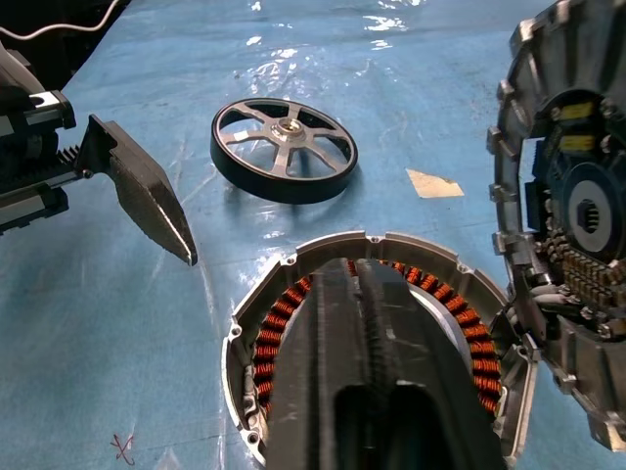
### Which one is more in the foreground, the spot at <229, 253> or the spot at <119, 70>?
The spot at <229, 253>

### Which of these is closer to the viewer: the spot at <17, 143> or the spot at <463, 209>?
The spot at <17, 143>

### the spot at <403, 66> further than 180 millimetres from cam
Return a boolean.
True

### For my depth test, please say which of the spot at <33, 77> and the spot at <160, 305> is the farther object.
The spot at <160, 305>

